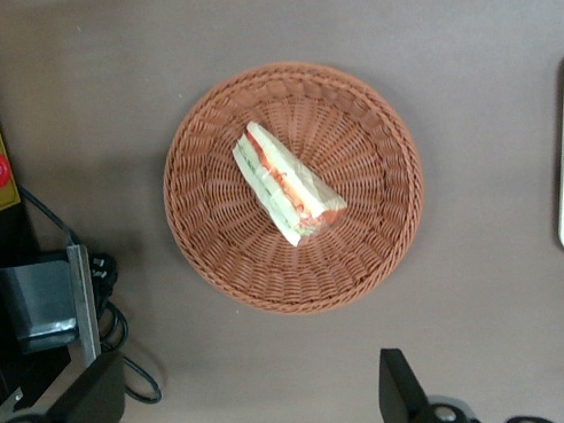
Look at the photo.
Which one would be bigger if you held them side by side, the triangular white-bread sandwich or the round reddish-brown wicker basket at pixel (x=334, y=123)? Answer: The round reddish-brown wicker basket
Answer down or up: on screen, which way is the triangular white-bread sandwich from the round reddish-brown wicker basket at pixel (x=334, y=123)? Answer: Down
